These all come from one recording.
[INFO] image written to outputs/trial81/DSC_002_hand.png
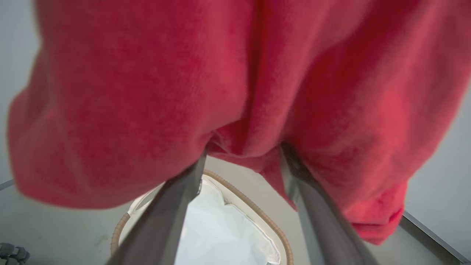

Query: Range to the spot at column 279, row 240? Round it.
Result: roughly 33 cm
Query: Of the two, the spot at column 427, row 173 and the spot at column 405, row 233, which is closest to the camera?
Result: the spot at column 427, row 173
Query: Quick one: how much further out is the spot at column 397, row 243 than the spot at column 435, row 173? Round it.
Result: roughly 10 cm
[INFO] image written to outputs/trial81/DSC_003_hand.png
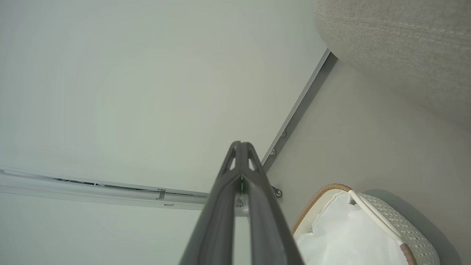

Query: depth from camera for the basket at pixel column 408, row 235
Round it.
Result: roughly 28 cm
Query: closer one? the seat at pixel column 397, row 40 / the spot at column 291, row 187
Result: the seat at pixel column 397, row 40
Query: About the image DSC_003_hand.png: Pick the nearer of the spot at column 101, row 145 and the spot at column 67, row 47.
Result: the spot at column 67, row 47
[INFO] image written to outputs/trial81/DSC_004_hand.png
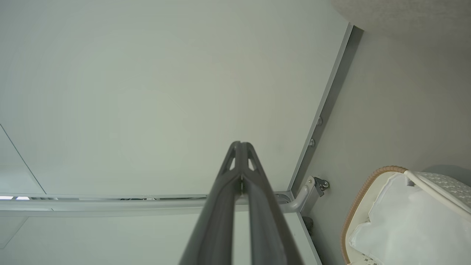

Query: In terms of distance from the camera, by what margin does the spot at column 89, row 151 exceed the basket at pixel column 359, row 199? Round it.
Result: roughly 26 cm
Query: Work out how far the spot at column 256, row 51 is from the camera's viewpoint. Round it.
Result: roughly 55 cm
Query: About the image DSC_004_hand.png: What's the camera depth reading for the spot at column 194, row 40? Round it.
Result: roughly 52 cm
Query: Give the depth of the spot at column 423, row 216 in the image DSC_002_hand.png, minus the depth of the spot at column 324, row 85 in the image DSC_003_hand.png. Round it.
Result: -21 cm
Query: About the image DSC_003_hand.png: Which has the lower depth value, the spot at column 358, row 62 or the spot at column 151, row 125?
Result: the spot at column 358, row 62
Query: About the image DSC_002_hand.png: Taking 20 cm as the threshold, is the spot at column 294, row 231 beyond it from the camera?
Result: yep
